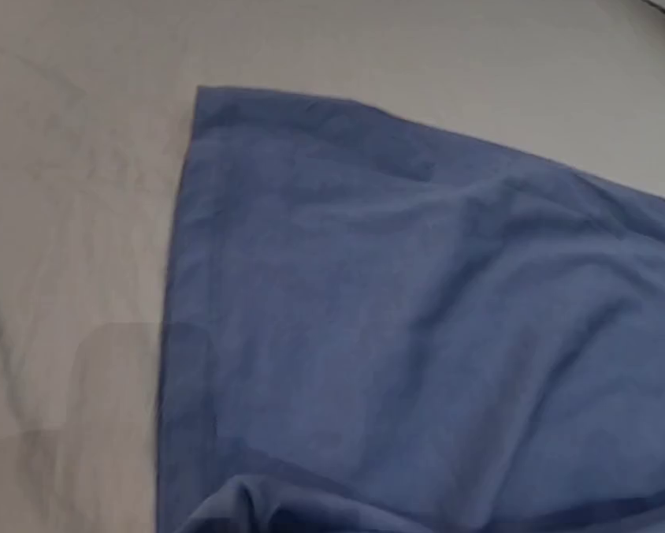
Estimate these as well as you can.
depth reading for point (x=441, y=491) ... 16.3 centimeters
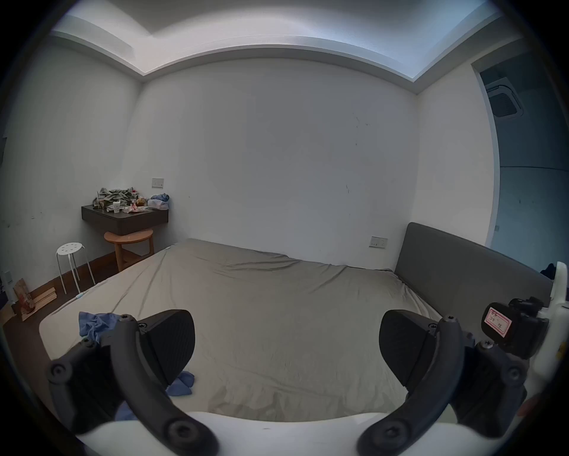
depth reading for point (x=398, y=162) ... 120.0 centimeters
